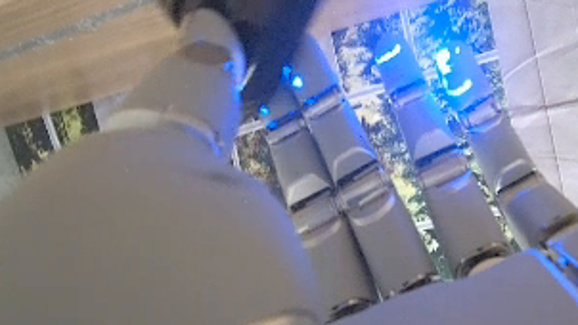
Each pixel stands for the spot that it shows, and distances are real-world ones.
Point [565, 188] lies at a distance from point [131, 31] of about 55.0 centimeters.
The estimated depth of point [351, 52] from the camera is 63.5 centimeters.
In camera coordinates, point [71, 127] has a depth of 93.8 centimeters.
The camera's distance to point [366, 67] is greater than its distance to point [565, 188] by 13.4 centimeters.
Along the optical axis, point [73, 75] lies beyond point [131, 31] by 15.6 centimeters.
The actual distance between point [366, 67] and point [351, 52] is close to 3.2 centimeters.
